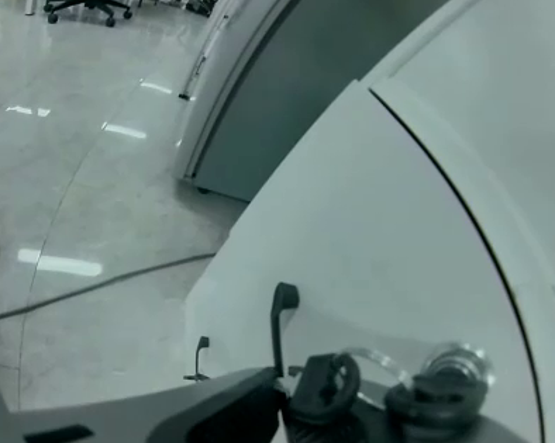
What distance is the spot at (197, 116) from the camera at?
Roughly 41.4 cm
the spot at (435, 176) vs the spot at (155, 277), which is further away
The spot at (155, 277)
How far from the camera would you say the spot at (407, 162) is?
Roughly 8.5 cm
Tell which is farther away: the spot at (351, 152) or the spot at (92, 291).
The spot at (92, 291)
Is the spot at (345, 196) at less than 6 cm from the camera?
No
Tell me the distance between the spot at (407, 162) and the spot at (92, 291).
Roughly 49.0 cm
